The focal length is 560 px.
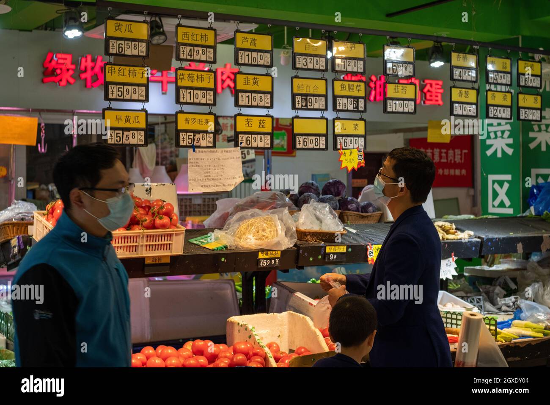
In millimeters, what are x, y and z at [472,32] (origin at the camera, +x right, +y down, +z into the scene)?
(2630, -2258, 7457)

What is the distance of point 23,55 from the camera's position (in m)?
6.39

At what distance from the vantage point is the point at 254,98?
5344mm

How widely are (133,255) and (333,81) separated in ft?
10.5

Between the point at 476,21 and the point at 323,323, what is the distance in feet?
17.4

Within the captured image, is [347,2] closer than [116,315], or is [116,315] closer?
[116,315]

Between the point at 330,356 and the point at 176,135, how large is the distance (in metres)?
2.61

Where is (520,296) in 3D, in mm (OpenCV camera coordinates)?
(2368, 905, 5406)

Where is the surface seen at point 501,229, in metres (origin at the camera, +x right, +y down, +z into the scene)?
(2.06, 0.25, 5.09)

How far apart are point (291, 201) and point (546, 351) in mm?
2292

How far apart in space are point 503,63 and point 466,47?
10.8ft

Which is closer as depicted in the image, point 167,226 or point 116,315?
point 116,315

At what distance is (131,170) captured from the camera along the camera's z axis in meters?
7.75

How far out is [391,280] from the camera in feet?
7.90

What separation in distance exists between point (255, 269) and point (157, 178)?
4.58m

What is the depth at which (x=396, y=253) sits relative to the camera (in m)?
2.46

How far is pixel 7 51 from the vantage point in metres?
6.33

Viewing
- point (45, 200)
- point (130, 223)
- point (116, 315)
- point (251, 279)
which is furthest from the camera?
point (45, 200)

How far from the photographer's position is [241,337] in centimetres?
369

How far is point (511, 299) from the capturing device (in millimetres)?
5184

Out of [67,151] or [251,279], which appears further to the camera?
[251,279]

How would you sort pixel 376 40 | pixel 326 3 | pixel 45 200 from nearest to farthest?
pixel 326 3, pixel 45 200, pixel 376 40

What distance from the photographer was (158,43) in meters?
5.38
